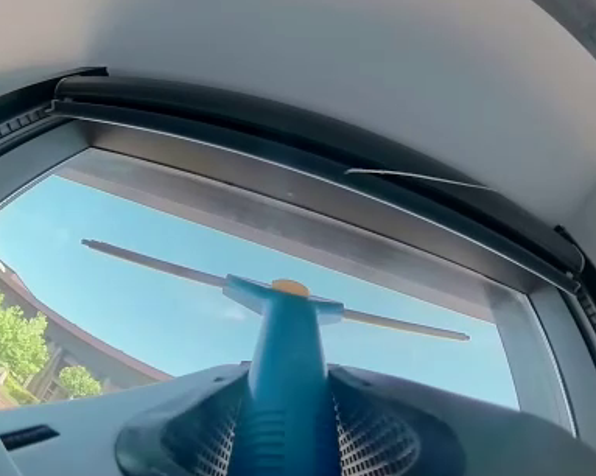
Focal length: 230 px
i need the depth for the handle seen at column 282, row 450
~64 millimeters.
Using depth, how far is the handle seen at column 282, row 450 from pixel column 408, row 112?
~359 millimeters.
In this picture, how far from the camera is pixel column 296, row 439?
~68 millimeters.
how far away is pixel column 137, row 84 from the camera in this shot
~214 millimeters.
